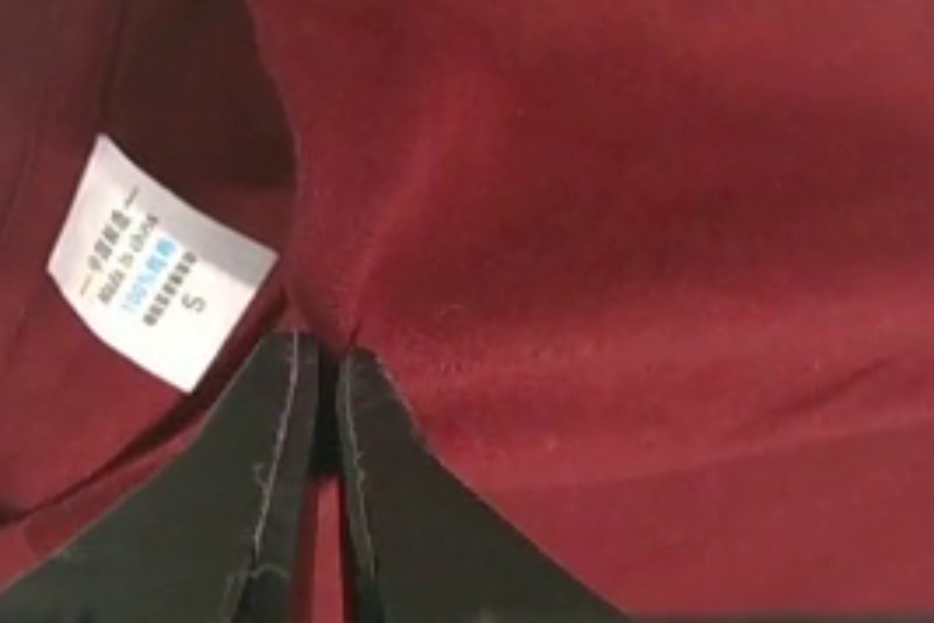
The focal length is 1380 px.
If you counted objects on each side of the photo's vertical midline, which side's count, right or left, would include the maroon cloth located at (858, 50)?
Answer:
right
Which side of the maroon cloth located at (858, 50) would you tap to send it away from the middle of the picture, right or left?
Answer:
left
